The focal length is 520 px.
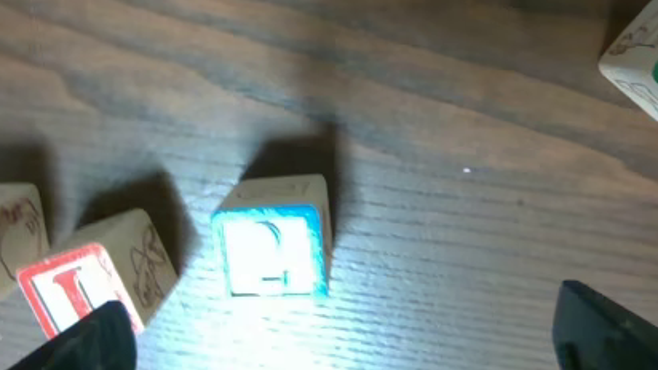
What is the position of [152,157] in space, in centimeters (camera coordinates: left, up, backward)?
(5.7, 0.9, -16.8)

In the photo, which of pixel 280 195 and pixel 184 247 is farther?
pixel 184 247

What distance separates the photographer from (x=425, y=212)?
167 millimetres

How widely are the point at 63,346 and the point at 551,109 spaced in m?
0.14

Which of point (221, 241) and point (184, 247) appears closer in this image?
point (221, 241)

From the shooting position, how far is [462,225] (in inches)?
6.58

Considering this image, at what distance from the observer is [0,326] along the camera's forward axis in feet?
0.62

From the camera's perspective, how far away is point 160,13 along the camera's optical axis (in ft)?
0.51

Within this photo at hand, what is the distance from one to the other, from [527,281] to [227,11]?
12.8 centimetres

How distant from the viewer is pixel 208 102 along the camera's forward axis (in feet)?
0.53

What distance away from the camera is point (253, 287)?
0.14 metres

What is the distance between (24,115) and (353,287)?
0.12 m

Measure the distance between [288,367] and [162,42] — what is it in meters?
0.12

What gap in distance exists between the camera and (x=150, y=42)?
0.16 meters

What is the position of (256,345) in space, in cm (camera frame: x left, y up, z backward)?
(2.5, -5.6, -18.5)

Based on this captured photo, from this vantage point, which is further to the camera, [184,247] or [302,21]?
[184,247]

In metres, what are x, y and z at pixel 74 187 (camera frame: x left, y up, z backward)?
(0.085, -0.001, -0.173)

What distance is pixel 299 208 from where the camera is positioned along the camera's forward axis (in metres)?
0.14

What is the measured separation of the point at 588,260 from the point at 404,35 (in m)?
0.09

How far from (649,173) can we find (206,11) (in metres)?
0.14

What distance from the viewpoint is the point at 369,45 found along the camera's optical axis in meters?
0.15
